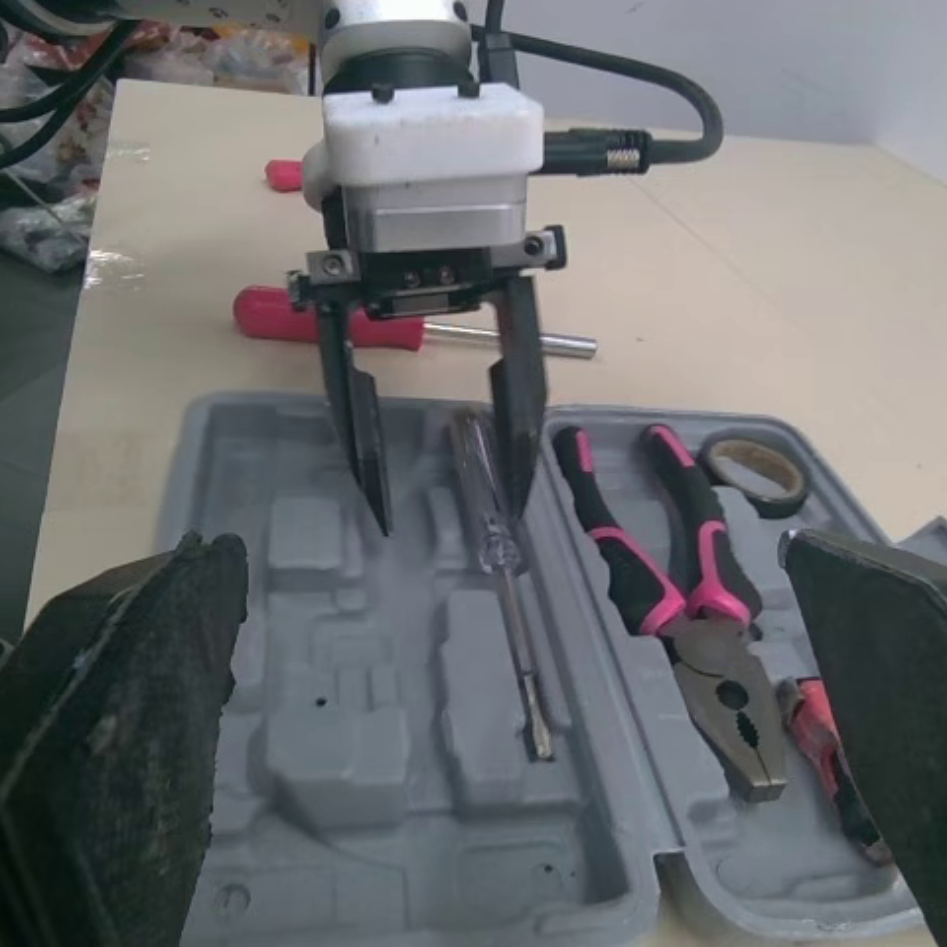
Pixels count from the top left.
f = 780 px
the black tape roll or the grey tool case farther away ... the black tape roll
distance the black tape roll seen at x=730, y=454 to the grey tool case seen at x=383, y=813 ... 20 centimeters
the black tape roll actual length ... 4 centimeters
